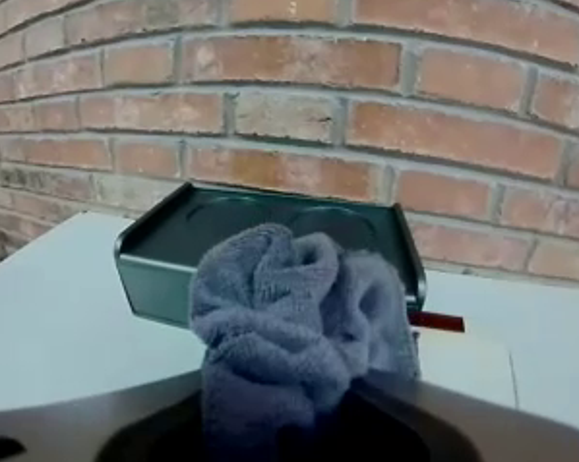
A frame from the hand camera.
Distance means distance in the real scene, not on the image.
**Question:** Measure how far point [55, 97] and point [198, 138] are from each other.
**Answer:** about 268 mm

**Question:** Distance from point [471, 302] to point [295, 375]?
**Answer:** about 295 mm

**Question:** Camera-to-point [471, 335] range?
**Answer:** about 159 mm

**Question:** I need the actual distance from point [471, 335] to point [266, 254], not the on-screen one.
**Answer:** about 146 mm

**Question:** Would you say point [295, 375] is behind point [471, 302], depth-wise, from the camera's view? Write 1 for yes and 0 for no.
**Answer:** 0

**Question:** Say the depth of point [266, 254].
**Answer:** about 101 mm

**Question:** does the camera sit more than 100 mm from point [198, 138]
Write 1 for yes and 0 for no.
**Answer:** 1

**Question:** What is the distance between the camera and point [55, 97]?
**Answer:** about 354 mm

